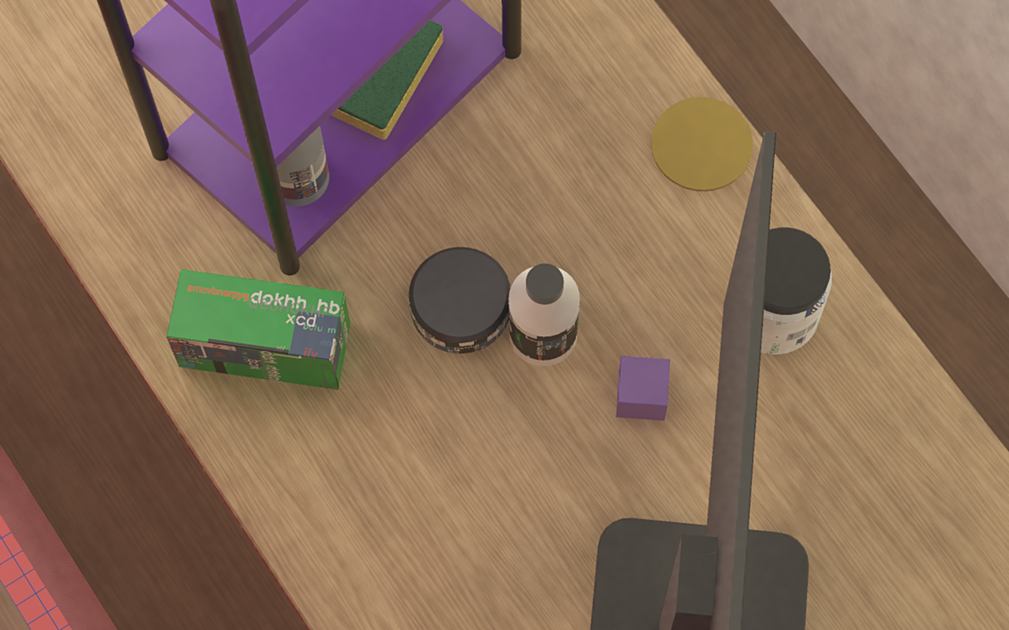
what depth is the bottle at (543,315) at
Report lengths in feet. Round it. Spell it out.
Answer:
six feet
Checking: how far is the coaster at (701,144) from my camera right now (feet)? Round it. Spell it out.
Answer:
seven feet
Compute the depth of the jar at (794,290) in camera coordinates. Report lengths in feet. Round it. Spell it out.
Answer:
six feet
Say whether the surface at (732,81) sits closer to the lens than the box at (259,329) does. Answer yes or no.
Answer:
no
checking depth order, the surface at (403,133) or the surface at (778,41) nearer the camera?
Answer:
the surface at (403,133)
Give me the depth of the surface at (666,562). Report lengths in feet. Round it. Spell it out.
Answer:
six feet
